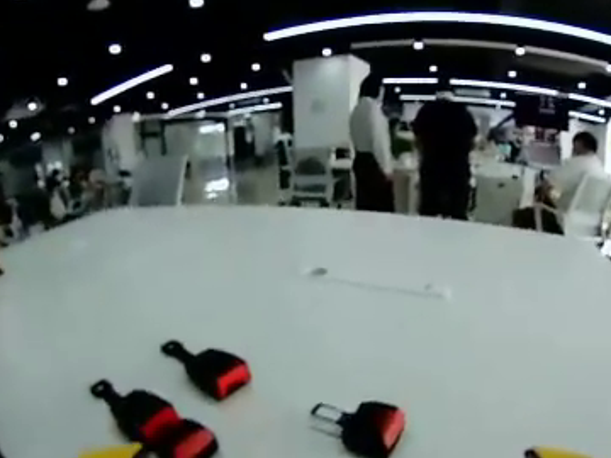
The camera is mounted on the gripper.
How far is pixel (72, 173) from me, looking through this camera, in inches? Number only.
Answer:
200.1
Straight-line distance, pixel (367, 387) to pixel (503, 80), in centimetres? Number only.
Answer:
690.5
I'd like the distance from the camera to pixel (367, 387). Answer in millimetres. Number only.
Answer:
359
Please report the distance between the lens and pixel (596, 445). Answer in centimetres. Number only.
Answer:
21.9
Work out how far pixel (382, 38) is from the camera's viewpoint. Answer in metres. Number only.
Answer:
5.174
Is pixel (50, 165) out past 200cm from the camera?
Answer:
yep
